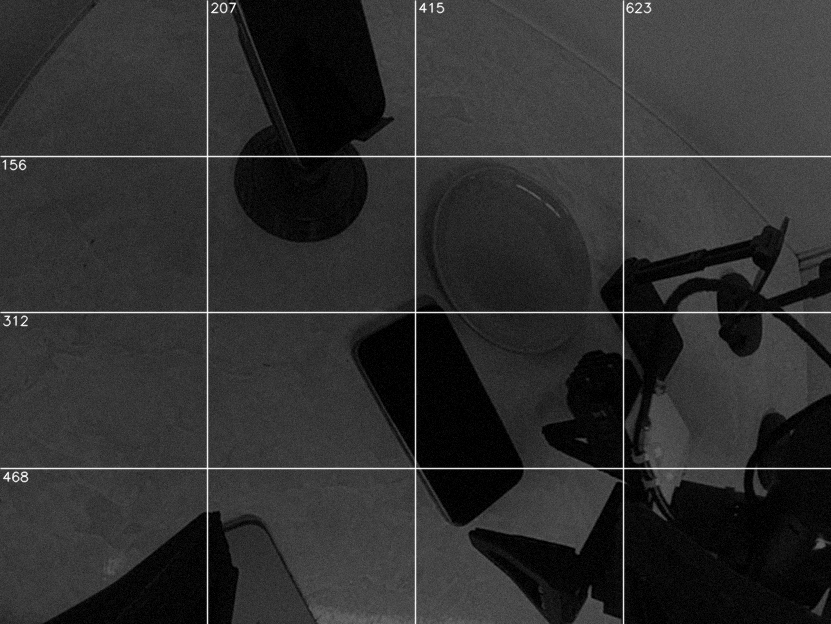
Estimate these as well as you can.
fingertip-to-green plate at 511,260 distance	11.2 inches
